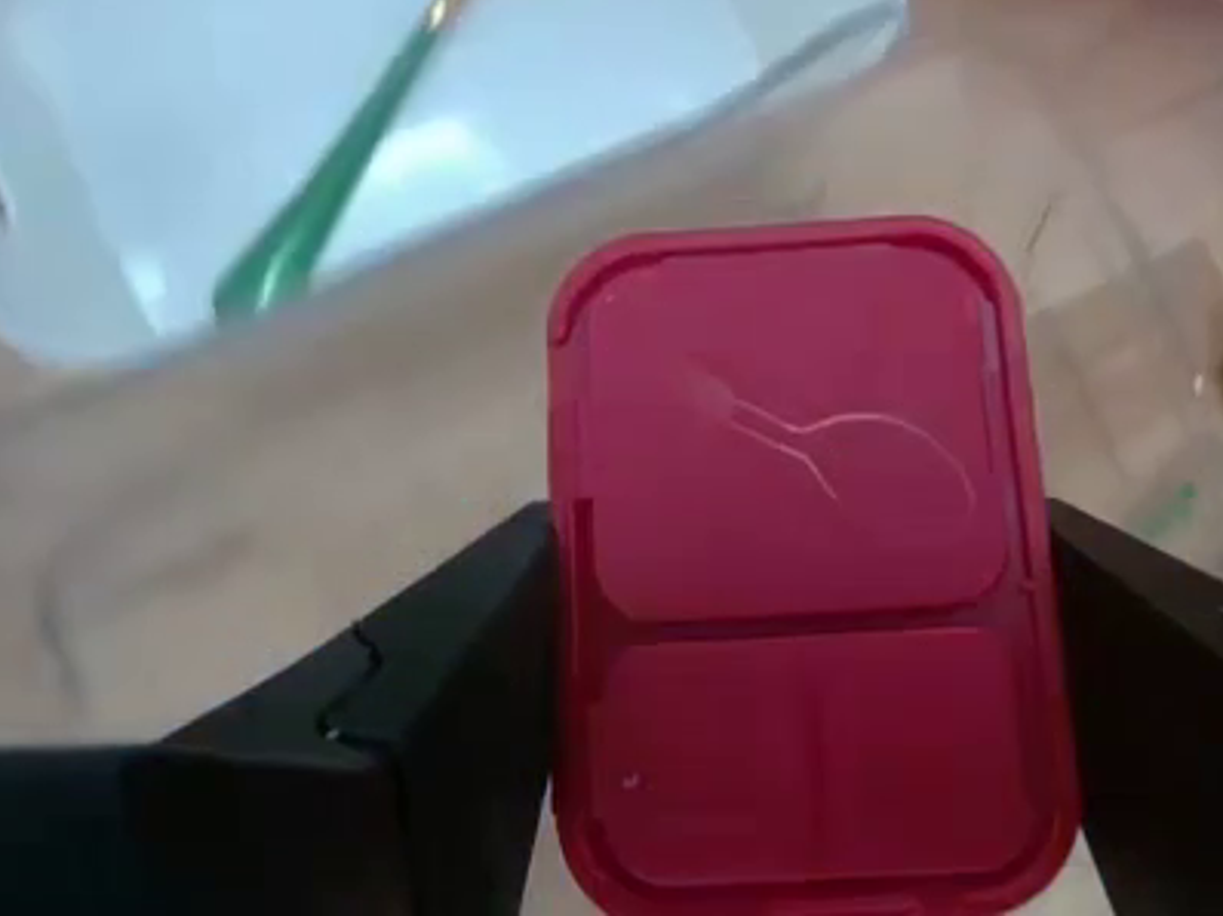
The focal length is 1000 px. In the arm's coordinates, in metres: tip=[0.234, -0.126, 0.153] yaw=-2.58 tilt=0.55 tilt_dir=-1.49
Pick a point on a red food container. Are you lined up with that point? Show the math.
Red food container: at (794, 548)
Spot straight below the gripper: (805, 545)
Gap right in the picture ≈ -0.009 m
Gap up in the picture ≈ 0.001 m
Picture right, in the arm's axes = (cos(yaw), sin(yaw)) = (cos(-2.58), sin(-2.58)) = (-0.846, -0.533)
Picture up, in the arm's axes = (-sin(yaw), cos(yaw)) = (0.533, -0.846)
Move = gap right × picture right + gap up × picture up = -0.009 × (-0.846, -0.533) + 0.001 × (0.533, -0.846) = (0.008, 0.004) m
Target = tip + move = (0.234, -0.126) + (0.008, 0.004) = (0.242, -0.122) m
Distance to move = √(0.008² + 0.004²) = 0.009 m
Lined up (within 0.02 m)? 0.009 < 0.02, so yes
